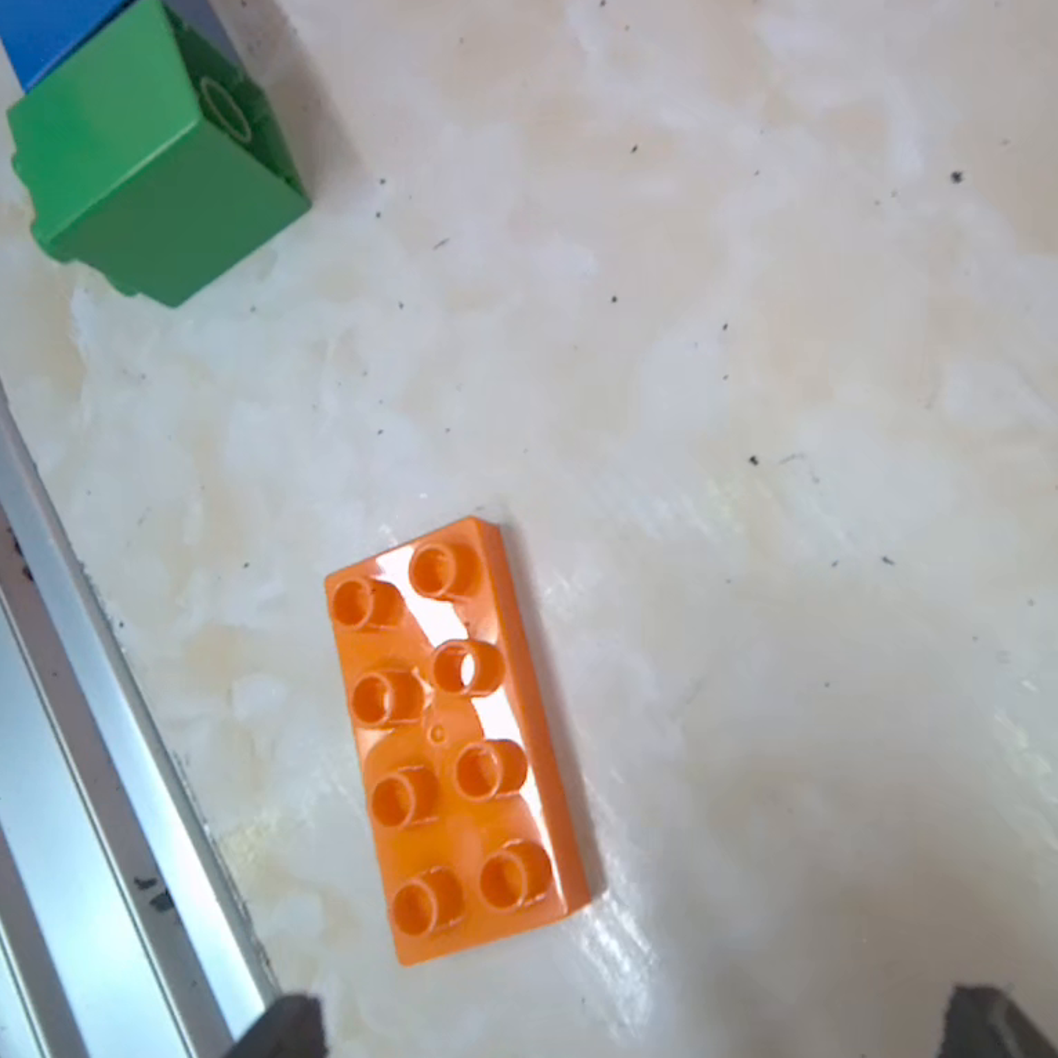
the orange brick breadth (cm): 3
